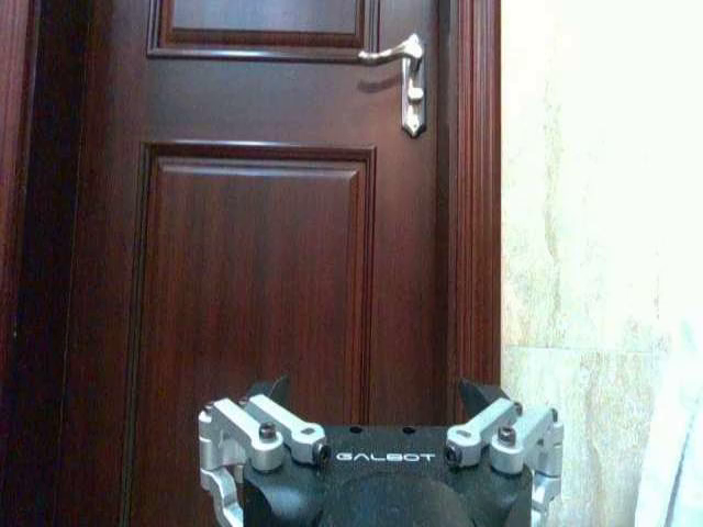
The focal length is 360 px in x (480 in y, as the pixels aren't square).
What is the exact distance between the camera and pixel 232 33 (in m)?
0.684

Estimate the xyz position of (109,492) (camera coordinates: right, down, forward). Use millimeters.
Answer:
(-435, 297, 635)

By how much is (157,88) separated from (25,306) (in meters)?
0.353

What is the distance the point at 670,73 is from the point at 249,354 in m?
0.777

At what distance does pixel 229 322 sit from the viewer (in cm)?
64.9

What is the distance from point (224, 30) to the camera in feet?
2.245

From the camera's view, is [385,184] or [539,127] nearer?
[539,127]

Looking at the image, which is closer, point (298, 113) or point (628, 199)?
point (628, 199)

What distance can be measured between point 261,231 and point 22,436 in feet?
1.451

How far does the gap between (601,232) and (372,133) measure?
0.395 meters

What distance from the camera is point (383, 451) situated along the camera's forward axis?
136 mm

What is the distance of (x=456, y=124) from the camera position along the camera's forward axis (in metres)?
0.572

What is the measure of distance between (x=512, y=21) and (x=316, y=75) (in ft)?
1.126

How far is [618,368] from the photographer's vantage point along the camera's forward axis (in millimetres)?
536

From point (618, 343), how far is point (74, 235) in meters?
0.930

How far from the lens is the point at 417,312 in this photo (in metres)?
0.644

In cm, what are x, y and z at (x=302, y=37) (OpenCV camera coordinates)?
(-9.9, -33.1, 68.2)

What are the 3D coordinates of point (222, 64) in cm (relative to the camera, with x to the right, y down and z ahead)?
(-25.1, -29.2, 68.0)

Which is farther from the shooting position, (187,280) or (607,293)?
(187,280)

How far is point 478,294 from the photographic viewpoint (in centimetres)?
53.3

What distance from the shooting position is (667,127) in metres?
0.560
